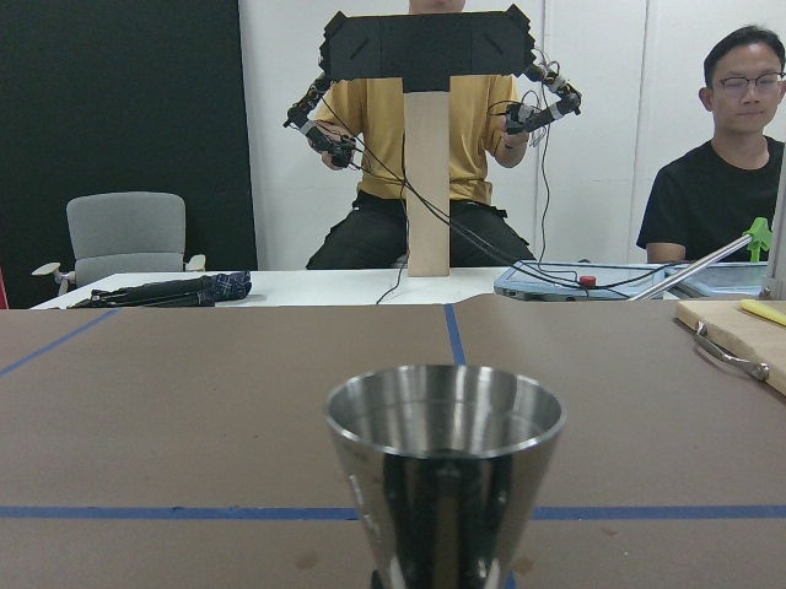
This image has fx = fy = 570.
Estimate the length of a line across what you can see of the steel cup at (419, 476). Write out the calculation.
Real span ≈ 6.7 cm
Edges: (348, 476), (544, 476)
Apparent span = 544 − 348 = 196 px
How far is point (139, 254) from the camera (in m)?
2.28
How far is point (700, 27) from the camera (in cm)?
233.5
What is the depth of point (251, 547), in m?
0.27
